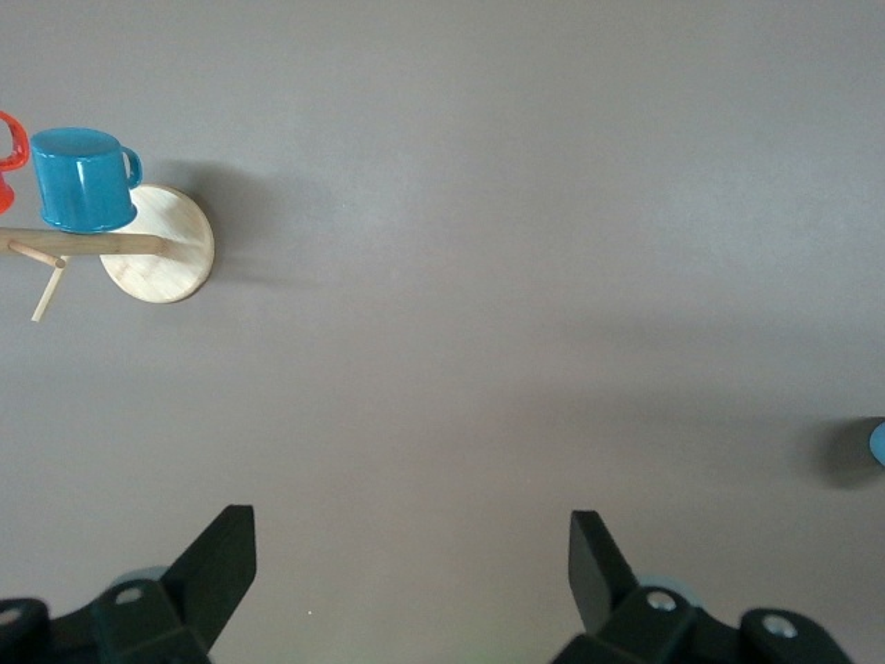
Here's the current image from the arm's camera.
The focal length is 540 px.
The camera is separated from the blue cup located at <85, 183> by 0.445 m.
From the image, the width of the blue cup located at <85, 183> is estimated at 0.089 m.
